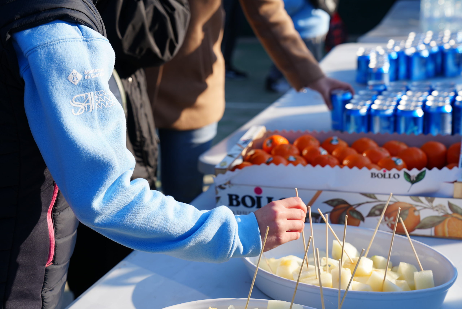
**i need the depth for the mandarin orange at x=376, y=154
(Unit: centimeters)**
It's 160.2 cm away.

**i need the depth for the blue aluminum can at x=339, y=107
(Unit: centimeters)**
It's 200.4 cm away.

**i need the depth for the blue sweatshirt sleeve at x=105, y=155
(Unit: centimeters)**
It's 105.4 cm away.

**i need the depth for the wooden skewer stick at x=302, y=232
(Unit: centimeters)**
It's 129.7 cm away.

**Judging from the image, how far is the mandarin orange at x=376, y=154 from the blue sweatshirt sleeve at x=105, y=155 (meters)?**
Just about 0.752 m.

